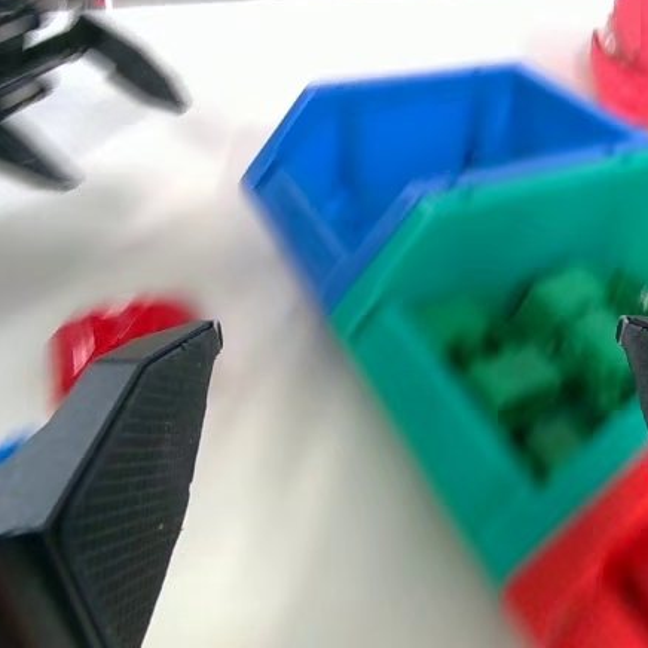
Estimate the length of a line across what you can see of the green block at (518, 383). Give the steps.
Real span: about 2.5 cm
Edges: (496, 355), (540, 410)
Span in the image = sqrt((540 - 496)^2 + (410 - 355)^2) = 70 px
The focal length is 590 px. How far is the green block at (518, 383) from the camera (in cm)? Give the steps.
Depth = focal length * real span / span in the image = 590 * 2.5 / 70 = 21.1 cm
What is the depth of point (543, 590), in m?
0.151
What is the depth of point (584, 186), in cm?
24.7
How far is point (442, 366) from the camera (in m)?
0.201
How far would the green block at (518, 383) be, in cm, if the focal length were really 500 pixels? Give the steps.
Depth = focal length * real span / span in the image = 500 * 2.5 / 70 = 17.9 cm
